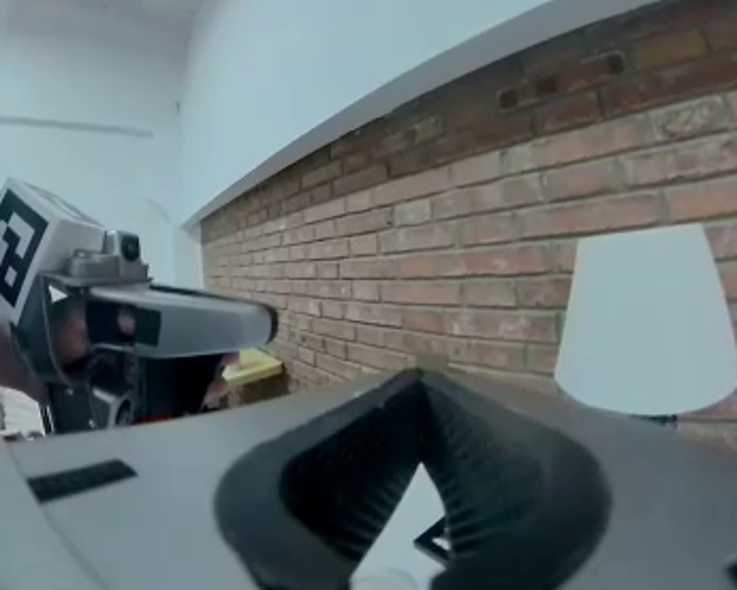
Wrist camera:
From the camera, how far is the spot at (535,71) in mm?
413 mm
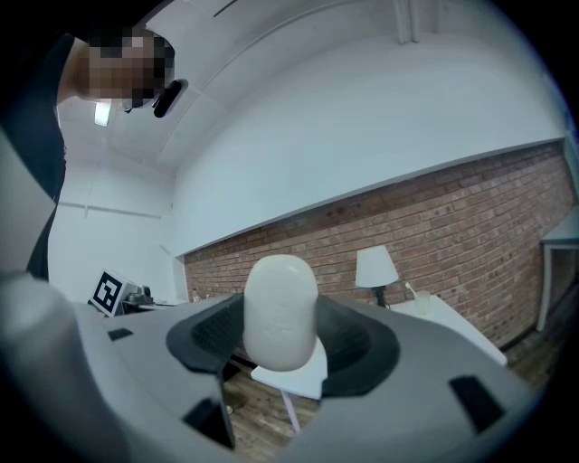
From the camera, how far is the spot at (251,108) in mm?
1134 mm
